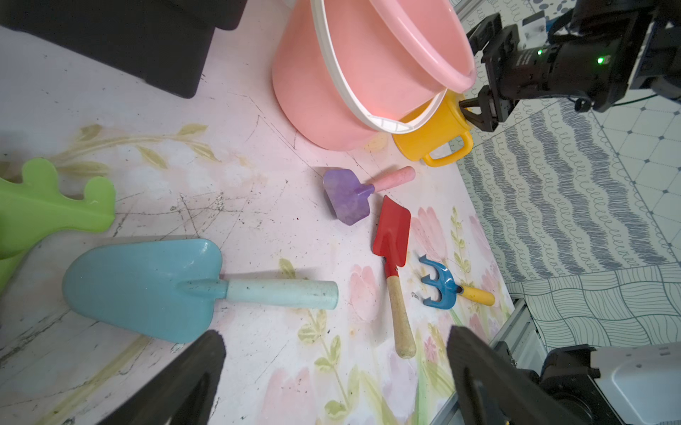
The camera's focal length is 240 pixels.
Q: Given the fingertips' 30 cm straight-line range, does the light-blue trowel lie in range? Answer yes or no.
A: Yes
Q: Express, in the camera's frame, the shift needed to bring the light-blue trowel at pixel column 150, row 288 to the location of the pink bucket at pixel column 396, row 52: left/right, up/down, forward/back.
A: Right by 18.6 cm, up by 18.0 cm and forward by 3.1 cm
